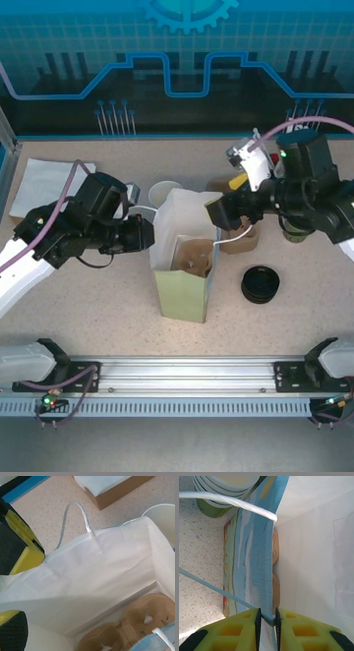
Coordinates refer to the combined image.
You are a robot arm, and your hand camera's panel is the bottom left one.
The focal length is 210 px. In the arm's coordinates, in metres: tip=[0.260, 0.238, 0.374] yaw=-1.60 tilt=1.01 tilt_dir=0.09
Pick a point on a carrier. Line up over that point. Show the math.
Carrier: at (124, 629)
Where the gripper would land: (134, 642)
Offset right in the image ≈ -0.037 m
Offset up in the image ≈ 0.044 m
Image right, in the arm's axes = (cos(yaw), sin(yaw)) = (cos(-1.60), sin(-1.60)) = (-0.029, -1.000)
Image up, in the arm's axes = (-sin(yaw), cos(yaw)) = (1.000, -0.029)
Move = offset right · image right + offset up · image up = -0.037 · (-0.029, -1.000) + 0.044 · (1.000, -0.029) = (0.045, 0.036) m
New position = tip + move = (0.260, 0.238) + (0.045, 0.036) = (0.305, 0.274) m
Length of the move = √(0.045² + 0.036²) = 0.058 m
Lined up before the move (within 0.02 m)? 0.058 ≥ 0.02, so no
